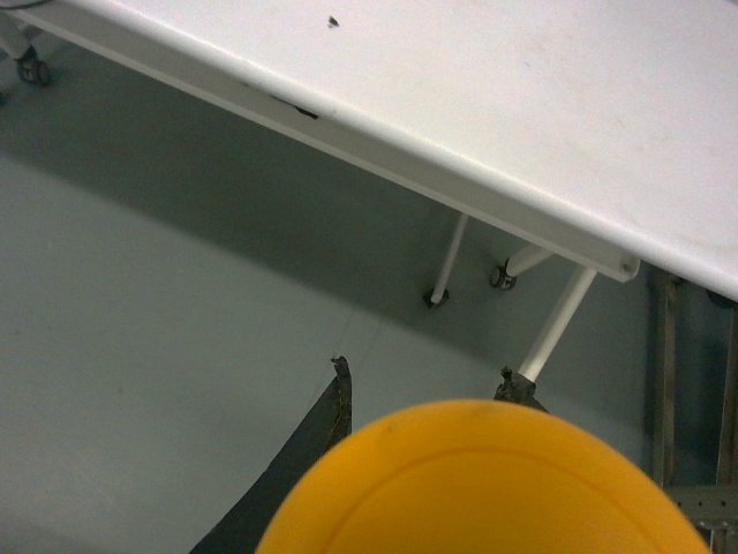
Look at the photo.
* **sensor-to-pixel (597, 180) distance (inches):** 16
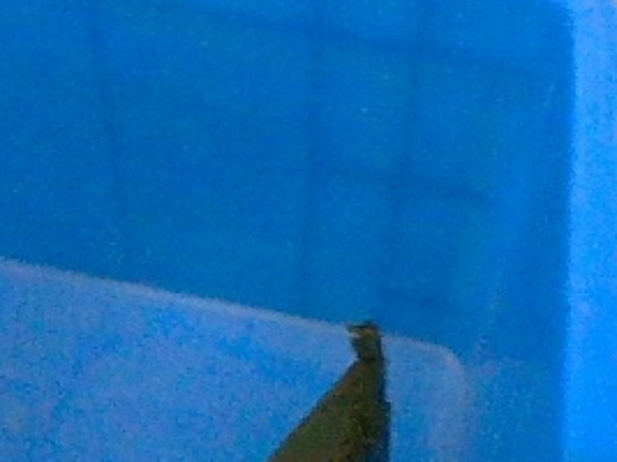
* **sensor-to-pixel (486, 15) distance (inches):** 9
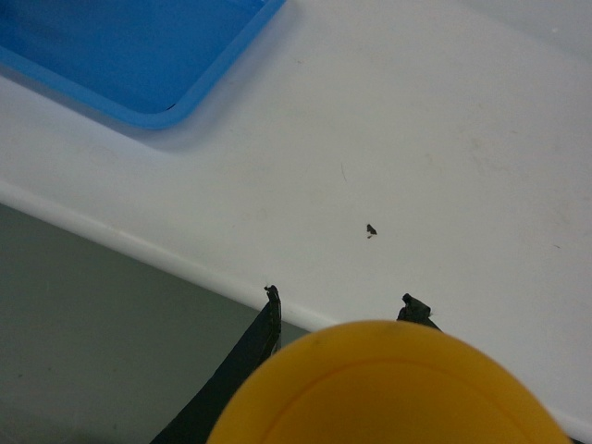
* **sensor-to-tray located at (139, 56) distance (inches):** 13
